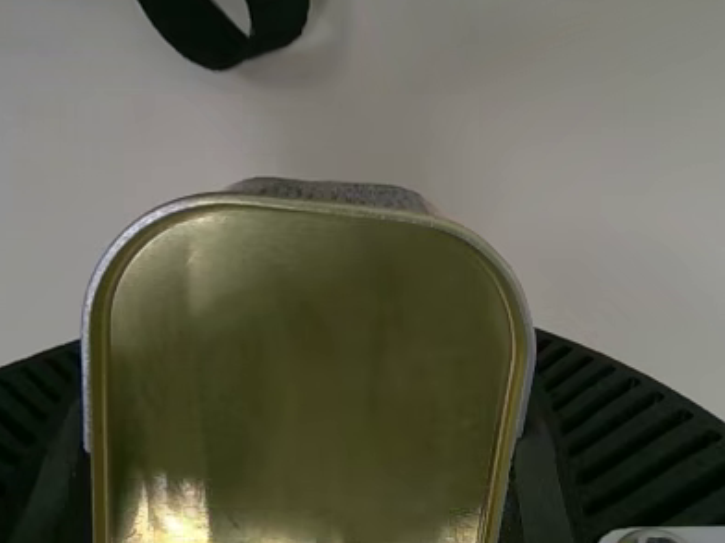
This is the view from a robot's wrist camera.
- How long would a straight line from the spot at x=233, y=56 to the spot at x=396, y=503 be?
A: 0.048m B: 0.168m C: 0.090m
- B: 0.168m
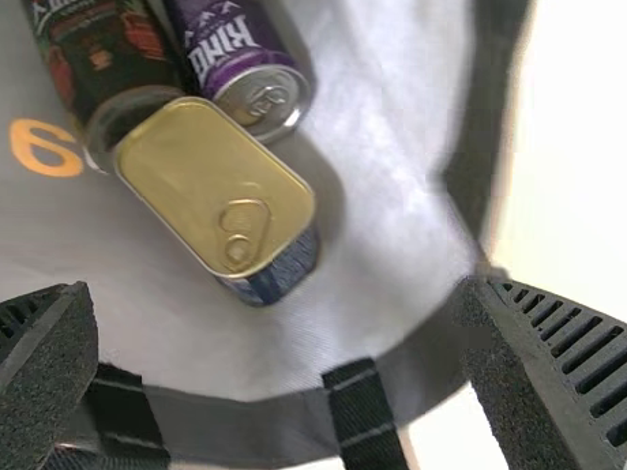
- How long would a straight line from the spot at x=615, y=241 to the spot at x=267, y=206 be?
A: 0.052m B: 0.164m C: 0.290m D: 0.093m
- B: 0.164m
